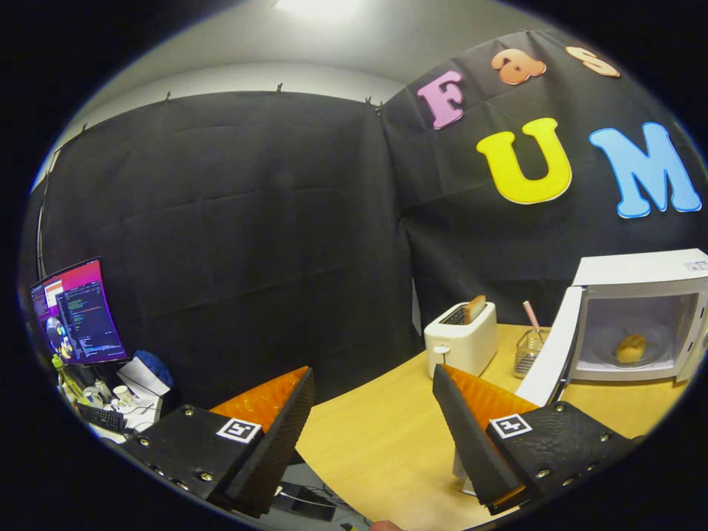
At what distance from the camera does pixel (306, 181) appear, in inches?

Estimated at 32.2 in.

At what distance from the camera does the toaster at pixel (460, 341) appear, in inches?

Estimated at 16.5 in.

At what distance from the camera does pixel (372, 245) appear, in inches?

Estimated at 36.4 in.

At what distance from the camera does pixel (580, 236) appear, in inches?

Estimated at 17.4 in.

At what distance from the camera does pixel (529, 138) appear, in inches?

Estimated at 19.7 in.

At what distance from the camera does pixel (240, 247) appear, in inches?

Estimated at 27.5 in.

